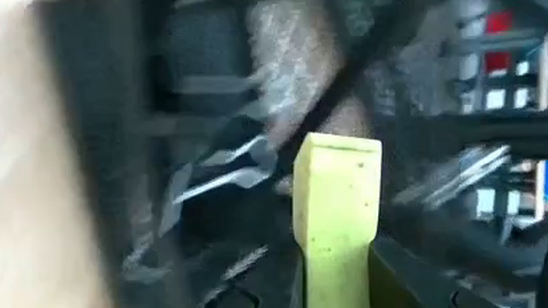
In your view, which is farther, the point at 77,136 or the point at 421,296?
the point at 77,136

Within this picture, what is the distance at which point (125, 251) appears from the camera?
0.145 m

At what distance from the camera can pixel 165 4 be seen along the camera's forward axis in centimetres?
14.9

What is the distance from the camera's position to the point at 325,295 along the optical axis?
9.1cm

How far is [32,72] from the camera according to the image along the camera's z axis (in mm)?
128

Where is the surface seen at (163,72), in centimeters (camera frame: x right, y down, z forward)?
(-3.7, -2.8, 14.9)

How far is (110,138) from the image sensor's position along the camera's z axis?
0.139m

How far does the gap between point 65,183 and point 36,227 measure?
0.62 inches

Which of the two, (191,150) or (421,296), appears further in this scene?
(191,150)

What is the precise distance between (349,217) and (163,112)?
8.1 centimetres

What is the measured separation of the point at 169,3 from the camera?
150 mm

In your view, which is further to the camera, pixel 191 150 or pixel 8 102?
pixel 191 150

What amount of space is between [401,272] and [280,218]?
0.336 feet

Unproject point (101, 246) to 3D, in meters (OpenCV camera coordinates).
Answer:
(-0.058, 0.031, 0.146)

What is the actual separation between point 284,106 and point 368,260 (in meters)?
0.104

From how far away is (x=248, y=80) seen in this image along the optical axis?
17.2cm

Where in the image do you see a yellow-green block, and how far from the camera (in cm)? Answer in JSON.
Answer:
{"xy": [336, 242], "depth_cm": 9.3}

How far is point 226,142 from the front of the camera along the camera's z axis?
0.537ft
